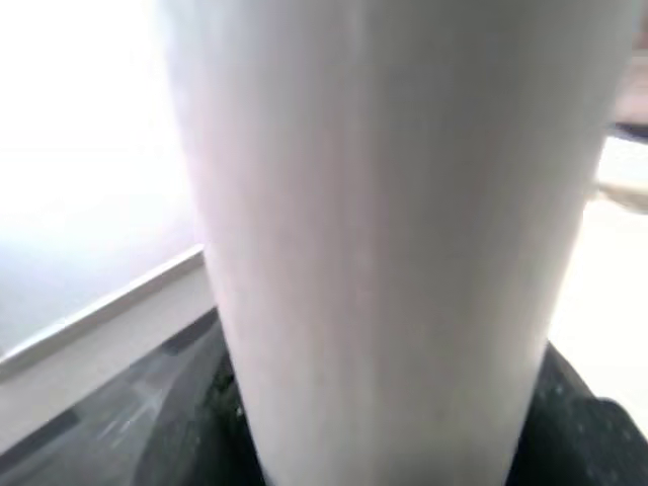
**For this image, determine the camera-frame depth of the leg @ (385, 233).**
5.0 cm

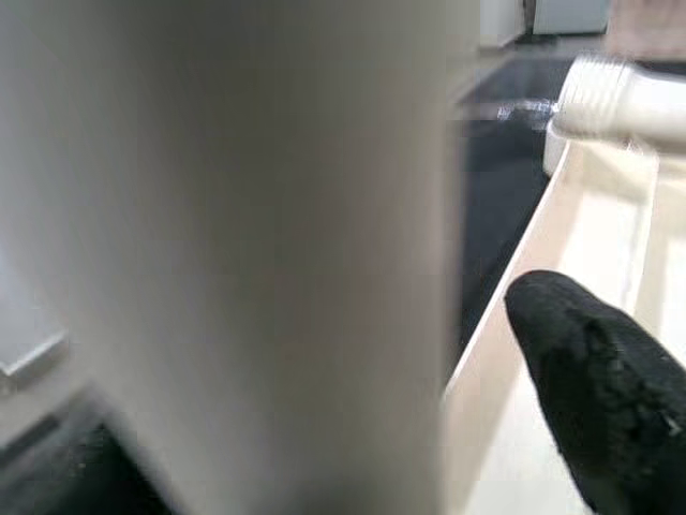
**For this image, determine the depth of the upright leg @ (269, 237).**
4.6 cm

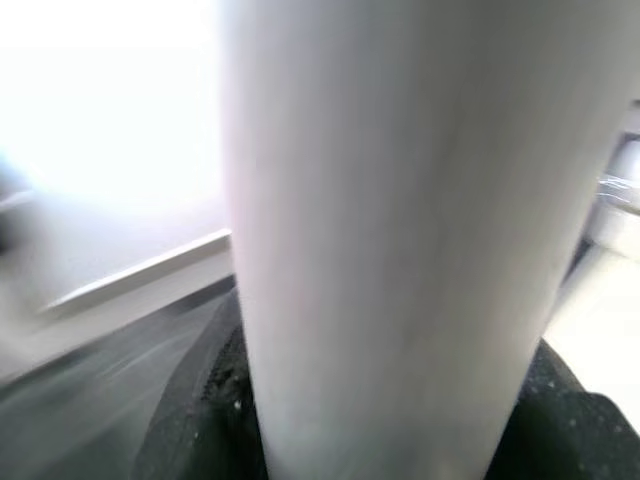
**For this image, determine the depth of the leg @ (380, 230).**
4.8 cm

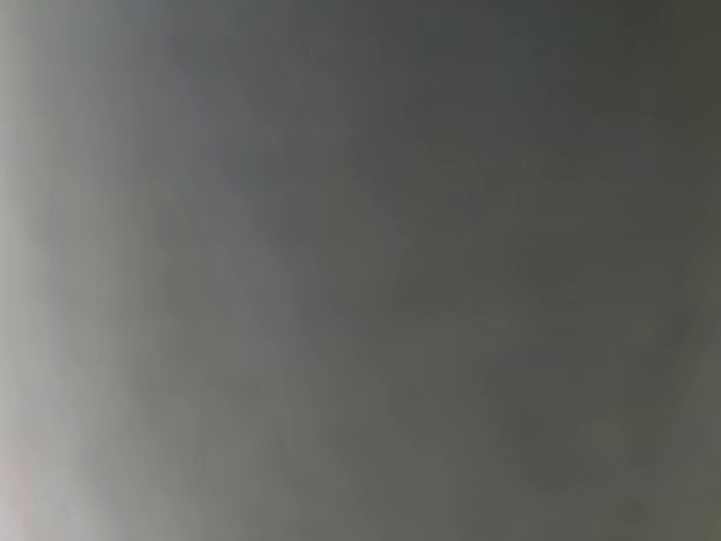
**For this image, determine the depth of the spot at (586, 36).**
4.7 cm

